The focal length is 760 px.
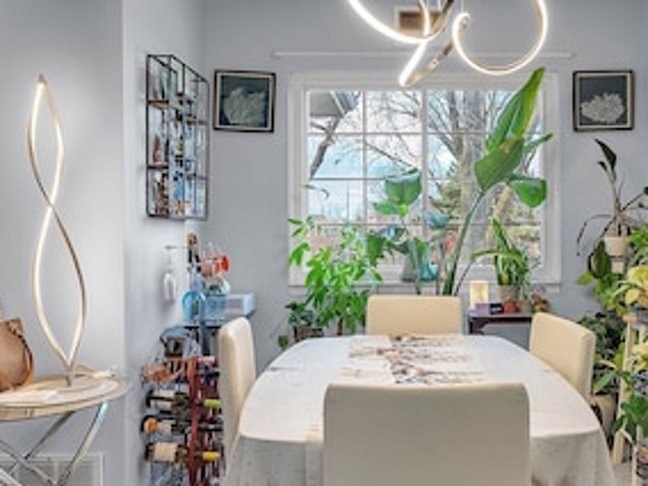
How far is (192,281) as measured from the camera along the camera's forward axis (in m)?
4.05

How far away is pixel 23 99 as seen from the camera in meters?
3.24

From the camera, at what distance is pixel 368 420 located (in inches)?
53.9

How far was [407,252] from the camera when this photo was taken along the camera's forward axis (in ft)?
14.3

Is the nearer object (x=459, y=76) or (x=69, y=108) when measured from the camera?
(x=69, y=108)

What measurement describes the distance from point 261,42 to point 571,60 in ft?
6.14

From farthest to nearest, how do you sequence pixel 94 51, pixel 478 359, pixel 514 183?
pixel 514 183
pixel 94 51
pixel 478 359

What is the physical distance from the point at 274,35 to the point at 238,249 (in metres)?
1.31

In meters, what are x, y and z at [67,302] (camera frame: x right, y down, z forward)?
(-1.03, 0.25, 3.24)

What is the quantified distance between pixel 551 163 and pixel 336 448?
3542 millimetres

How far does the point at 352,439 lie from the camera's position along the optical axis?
4.54ft

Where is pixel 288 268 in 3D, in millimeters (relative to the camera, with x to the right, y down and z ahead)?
(-198, 157, 4639)

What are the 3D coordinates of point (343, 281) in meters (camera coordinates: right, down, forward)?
(0.12, 0.22, 4.20)

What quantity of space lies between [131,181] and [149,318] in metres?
0.65

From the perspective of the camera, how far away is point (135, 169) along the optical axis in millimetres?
3388

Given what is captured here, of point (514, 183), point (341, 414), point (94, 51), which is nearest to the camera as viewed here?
point (341, 414)

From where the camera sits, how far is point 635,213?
4.35 metres

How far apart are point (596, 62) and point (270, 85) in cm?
197

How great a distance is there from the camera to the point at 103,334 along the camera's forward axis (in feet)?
10.6

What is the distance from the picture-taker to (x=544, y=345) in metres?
2.56

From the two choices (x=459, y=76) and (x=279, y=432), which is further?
(x=459, y=76)

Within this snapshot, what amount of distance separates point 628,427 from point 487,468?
2.22 m

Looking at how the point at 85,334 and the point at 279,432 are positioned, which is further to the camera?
the point at 85,334
